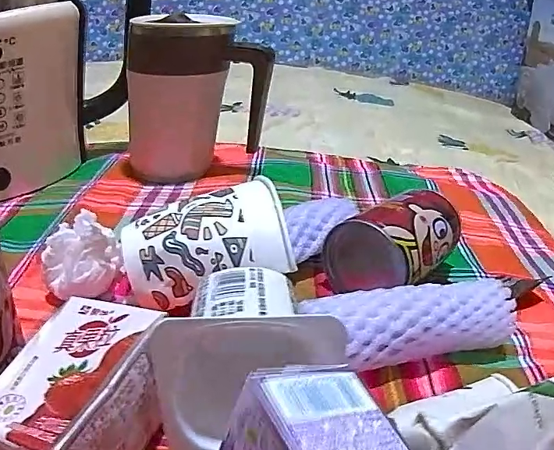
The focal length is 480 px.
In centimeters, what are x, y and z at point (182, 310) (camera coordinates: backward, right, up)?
(-23.1, -4.6, -4.0)

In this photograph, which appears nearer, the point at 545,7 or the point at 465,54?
the point at 545,7

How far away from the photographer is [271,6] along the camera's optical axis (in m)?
1.357

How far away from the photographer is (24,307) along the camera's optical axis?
0.774 feet

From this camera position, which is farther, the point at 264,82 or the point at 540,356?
the point at 264,82

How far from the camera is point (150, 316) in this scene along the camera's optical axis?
0.170 meters

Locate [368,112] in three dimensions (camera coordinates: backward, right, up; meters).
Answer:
(-1.094, 0.201, 0.269)

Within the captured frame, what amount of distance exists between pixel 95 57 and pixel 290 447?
1.517 metres

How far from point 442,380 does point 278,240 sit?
0.333 feet

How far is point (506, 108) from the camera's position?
1480 mm

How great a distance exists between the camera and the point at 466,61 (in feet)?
4.744

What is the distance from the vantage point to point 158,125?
1.236 feet

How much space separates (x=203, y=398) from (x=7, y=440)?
69 millimetres

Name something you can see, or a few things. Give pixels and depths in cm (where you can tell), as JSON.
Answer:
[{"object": "white tub", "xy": [245, 363]}, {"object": "paper cup", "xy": [207, 246], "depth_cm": 22.2}, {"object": "strawberry carton", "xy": [73, 409], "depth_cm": 13.4}, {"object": "foam sleeve", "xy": [416, 316], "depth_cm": 19.9}]

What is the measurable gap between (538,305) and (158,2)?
4.574 feet

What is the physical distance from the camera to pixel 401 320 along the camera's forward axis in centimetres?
19.6

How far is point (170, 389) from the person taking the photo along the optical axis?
0.151 meters
